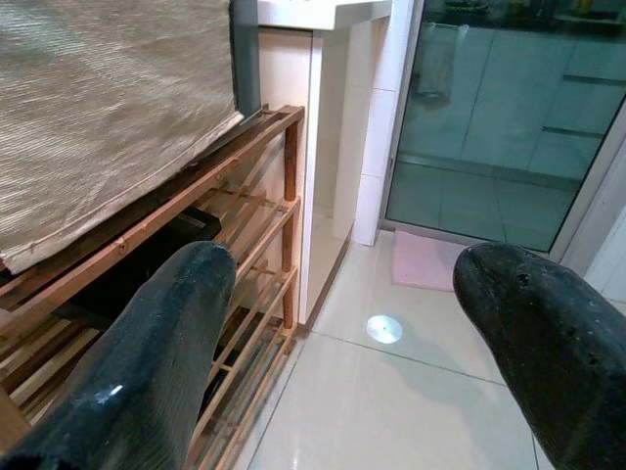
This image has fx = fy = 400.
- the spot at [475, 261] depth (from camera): 3.6 inches
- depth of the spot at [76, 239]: 12.5 inches
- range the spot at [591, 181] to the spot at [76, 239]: 54.5 inches
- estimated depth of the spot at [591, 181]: 47.7 inches
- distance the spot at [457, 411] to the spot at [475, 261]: 36.8 inches
